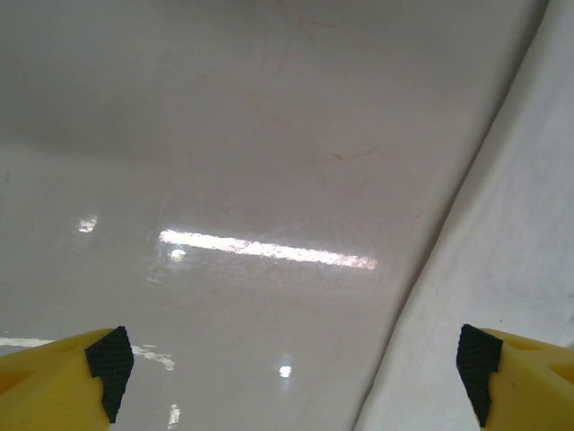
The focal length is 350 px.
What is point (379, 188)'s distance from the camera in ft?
0.497

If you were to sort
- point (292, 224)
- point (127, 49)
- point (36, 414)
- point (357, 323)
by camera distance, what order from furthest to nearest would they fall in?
point (357, 323), point (292, 224), point (127, 49), point (36, 414)

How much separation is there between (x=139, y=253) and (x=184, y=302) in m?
0.032

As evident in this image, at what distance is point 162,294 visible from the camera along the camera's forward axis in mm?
155

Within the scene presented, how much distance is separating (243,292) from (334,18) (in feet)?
0.383

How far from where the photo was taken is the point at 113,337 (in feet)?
0.286

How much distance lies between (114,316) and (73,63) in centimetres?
10.4

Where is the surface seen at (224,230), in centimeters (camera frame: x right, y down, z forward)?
(-2.6, 0.6, 14.6)

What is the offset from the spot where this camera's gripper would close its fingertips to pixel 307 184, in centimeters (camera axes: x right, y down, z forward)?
(0.6, -4.7, 5.0)

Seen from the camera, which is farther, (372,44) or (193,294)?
(193,294)

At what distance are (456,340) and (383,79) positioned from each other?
0.537 ft

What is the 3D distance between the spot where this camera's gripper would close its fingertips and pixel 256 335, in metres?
0.090

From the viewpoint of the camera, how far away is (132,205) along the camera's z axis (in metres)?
0.133

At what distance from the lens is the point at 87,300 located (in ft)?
0.490

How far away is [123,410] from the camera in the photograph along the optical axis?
0.186 metres

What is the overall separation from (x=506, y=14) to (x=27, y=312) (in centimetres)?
22.2

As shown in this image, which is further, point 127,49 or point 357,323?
point 357,323

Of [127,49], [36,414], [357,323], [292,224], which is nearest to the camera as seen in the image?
[36,414]

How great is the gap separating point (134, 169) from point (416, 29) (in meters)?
0.113

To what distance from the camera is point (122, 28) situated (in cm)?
10.7

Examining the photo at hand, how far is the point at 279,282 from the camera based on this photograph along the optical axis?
0.539 ft

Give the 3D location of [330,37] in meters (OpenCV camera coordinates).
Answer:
(0.015, -0.060, 0.119)

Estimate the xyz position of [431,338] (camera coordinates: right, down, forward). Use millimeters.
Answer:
(85, 73, 206)

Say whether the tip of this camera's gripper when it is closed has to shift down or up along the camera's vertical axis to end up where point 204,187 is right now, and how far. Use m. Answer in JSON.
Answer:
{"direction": "up", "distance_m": 0.046}

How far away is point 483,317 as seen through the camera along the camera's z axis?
0.206 metres

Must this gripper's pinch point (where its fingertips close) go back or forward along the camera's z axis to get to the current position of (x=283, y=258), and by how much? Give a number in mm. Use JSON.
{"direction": "forward", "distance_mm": 65}

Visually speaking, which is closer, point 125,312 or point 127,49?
point 127,49
